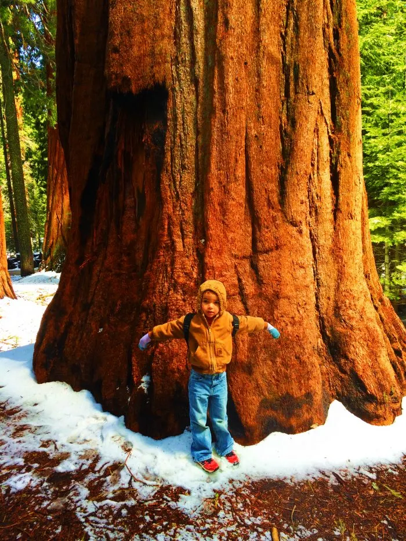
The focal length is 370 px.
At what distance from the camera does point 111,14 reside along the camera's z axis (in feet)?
10.5

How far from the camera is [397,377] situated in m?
3.68

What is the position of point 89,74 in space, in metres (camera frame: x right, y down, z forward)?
(-1.16, -2.00, 3.72)

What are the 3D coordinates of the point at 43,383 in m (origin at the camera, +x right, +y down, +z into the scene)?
(-1.74, 1.24, 4.00)

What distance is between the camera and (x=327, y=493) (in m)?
2.54

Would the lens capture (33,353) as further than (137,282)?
Yes

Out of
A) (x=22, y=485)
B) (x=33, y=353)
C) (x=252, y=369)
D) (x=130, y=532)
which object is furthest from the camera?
(x=33, y=353)

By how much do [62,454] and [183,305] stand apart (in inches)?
60.0

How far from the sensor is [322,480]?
266 cm

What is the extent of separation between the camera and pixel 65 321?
13.5ft

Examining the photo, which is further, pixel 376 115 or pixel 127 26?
pixel 376 115

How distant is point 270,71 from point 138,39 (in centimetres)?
117

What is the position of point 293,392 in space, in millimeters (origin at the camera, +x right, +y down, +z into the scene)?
(767, 1041, 3107)

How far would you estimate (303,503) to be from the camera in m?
2.45

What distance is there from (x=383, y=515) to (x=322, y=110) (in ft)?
10.6

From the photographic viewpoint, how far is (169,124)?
10.6 ft

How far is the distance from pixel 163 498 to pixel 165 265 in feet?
5.80

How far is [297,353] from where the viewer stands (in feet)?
10.4

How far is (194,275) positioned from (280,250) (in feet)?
2.64

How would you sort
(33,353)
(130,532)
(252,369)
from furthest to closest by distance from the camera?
(33,353) > (252,369) > (130,532)

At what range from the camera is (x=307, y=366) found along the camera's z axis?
10.4 feet

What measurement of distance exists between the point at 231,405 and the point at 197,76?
2.87 m

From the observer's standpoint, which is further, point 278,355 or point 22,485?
point 278,355
